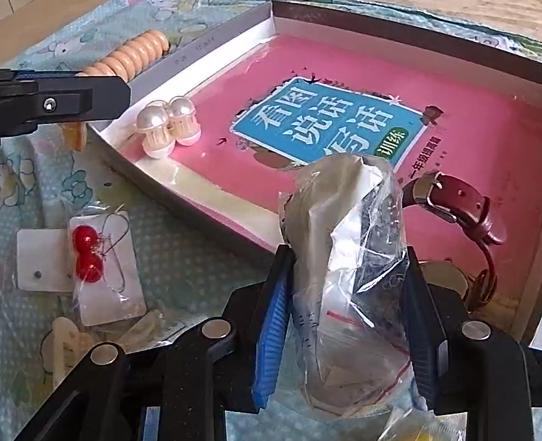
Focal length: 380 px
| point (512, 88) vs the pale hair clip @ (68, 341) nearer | pale hair clip @ (68, 341) |
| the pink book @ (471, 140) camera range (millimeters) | 221 |
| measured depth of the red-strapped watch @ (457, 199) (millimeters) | 114 |
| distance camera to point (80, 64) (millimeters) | 390 |
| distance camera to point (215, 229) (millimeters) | 186 |
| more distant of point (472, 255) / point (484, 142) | point (484, 142) |
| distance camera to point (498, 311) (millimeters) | 153 |
